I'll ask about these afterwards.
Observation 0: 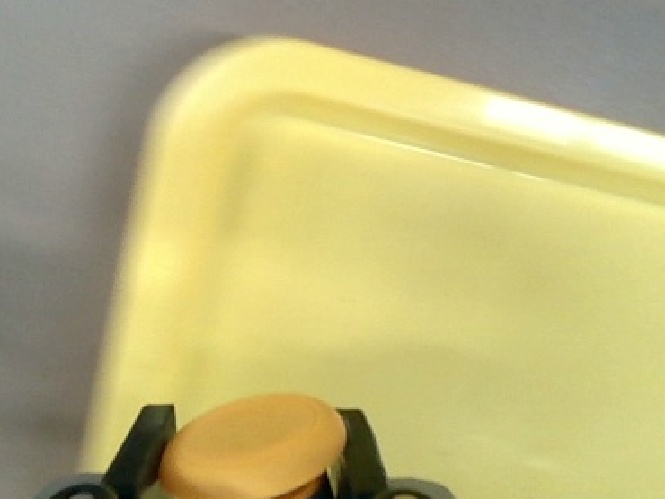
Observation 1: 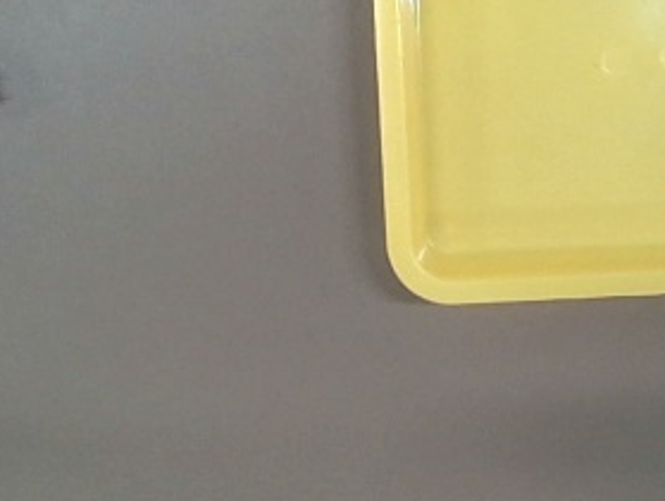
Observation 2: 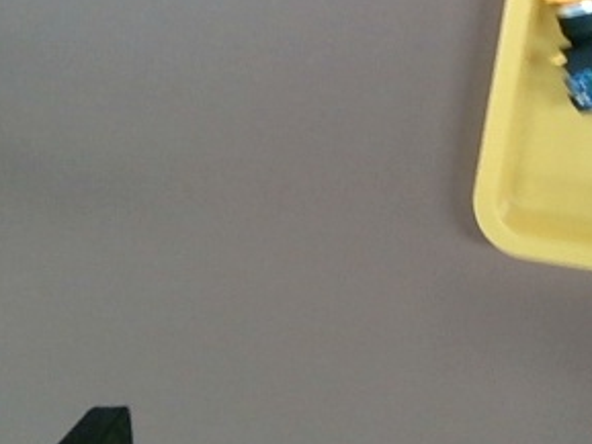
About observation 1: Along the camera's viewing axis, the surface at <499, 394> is 56.6 centimetres out.
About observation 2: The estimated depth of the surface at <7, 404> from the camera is 63.9 centimetres.
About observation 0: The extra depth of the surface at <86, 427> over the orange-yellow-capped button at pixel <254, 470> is 11.3 centimetres.
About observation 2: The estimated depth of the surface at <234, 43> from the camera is 52.2 centimetres.
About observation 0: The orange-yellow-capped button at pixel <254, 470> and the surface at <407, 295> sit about 12.8 centimetres from each other.
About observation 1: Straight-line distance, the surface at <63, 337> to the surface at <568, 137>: 33.0 centimetres.
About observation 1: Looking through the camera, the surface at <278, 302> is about 56.6 centimetres away.
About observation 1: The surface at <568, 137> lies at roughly 53.5 centimetres from the camera.
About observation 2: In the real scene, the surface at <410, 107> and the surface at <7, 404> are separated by 37.4 centimetres, point to point.
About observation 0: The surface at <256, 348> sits 24.7 centimetres from the camera.
